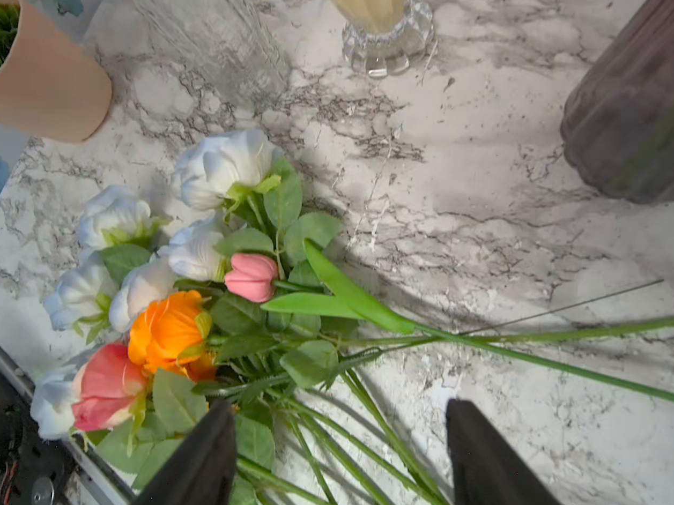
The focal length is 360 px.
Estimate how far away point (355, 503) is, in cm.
27.4
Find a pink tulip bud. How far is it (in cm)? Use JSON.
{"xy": [249, 280], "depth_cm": 27.4}
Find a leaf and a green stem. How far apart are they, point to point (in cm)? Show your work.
Leaf: at (309, 362), depth ≈ 25.4 cm
Green stem: at (273, 481), depth ≈ 27.0 cm
Offset in the image plane ≈ 9.4 cm
Depth offset = 27.0 - 25.4 = 1.6 cm
Total distance = √(offset in the image plane² + depth offset²) = √(9.4² + 1.6²) = 9.5 cm
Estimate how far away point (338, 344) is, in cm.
26.1
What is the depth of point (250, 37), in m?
0.312
